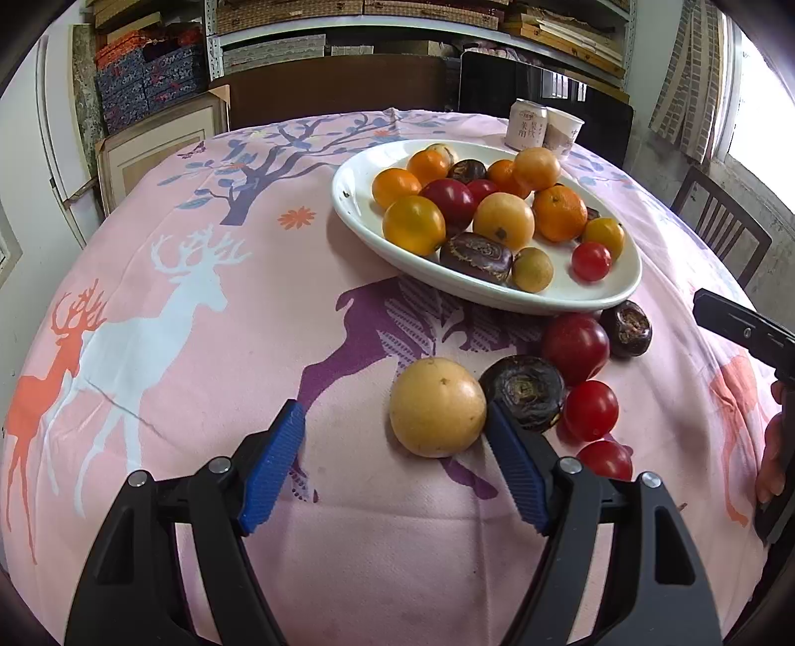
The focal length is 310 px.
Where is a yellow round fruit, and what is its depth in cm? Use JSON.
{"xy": [437, 402], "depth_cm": 10.5}
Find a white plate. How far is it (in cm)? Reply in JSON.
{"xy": [379, 160], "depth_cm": 26.0}
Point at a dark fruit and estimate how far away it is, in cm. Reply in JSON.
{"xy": [470, 254], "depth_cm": 16.1}
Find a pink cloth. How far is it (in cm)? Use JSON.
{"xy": [382, 546], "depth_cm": 9.8}
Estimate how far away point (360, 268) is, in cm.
19.8
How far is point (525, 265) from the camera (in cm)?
16.6
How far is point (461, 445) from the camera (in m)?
0.108
